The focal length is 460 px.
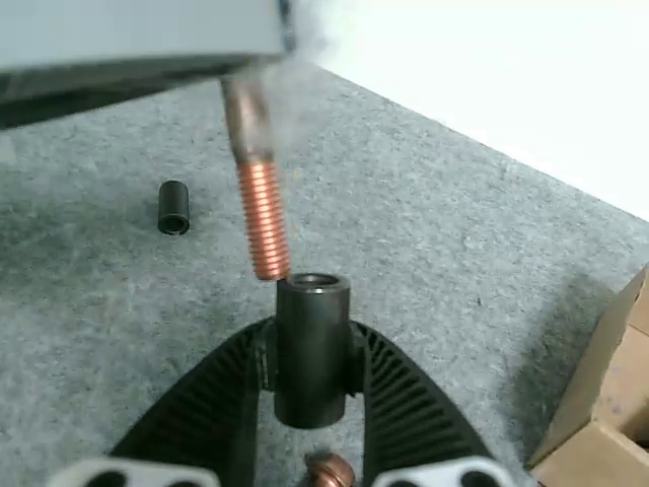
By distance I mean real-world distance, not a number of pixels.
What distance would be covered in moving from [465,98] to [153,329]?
35.3 cm

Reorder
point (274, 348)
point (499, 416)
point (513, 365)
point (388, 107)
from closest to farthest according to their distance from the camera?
1. point (274, 348)
2. point (499, 416)
3. point (513, 365)
4. point (388, 107)

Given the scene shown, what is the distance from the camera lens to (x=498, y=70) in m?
0.411

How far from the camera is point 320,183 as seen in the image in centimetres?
34.5

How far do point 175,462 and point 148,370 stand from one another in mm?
147

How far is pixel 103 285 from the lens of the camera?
238 mm

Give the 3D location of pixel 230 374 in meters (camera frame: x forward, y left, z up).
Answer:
(0.100, 0.023, -0.028)

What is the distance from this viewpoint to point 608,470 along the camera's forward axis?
7.01 inches

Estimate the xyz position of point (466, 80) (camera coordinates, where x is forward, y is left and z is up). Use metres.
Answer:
(0.431, -0.122, 0.153)

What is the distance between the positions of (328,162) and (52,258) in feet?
0.664

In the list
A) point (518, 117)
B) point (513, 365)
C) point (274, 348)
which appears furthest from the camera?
point (518, 117)

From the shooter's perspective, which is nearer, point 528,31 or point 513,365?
point 513,365

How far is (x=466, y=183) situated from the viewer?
38.6 cm

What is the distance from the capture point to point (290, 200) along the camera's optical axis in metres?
0.321

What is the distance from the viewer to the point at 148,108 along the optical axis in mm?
373

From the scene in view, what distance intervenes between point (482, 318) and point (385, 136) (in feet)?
0.681

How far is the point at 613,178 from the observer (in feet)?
1.313

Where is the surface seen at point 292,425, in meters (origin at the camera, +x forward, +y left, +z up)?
(0.112, 0.011, -0.044)

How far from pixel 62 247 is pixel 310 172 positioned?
174 mm

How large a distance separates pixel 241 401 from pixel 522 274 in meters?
0.263

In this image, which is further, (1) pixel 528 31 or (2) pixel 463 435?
(1) pixel 528 31

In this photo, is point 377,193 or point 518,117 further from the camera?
point 518,117

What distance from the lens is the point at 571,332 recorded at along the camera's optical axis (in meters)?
0.281
